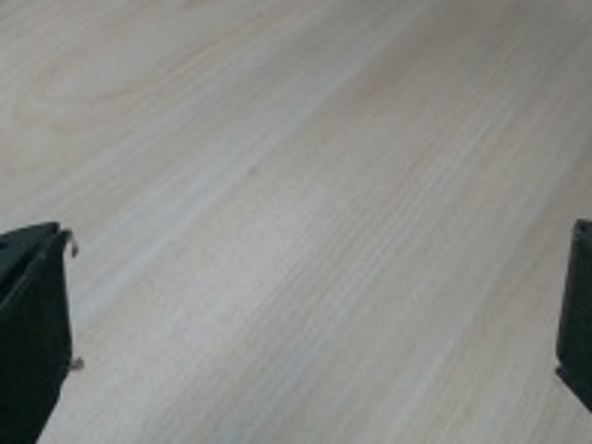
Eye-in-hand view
Of the two, pixel (545, 436) and pixel (506, 271), the one nearest the camera is pixel (545, 436).
Pixel (569, 217) is at a depth of 21.7 centimeters.
Pixel (569, 220) has a depth from the camera of 21.6 centimeters.
Pixel (247, 223) appears at a camera distance of 19.5 centimeters.
From where the picture was taken, pixel (187, 259) is about 18.5 centimeters away.
The camera is separated from pixel (419, 286) by 19.2 centimeters.
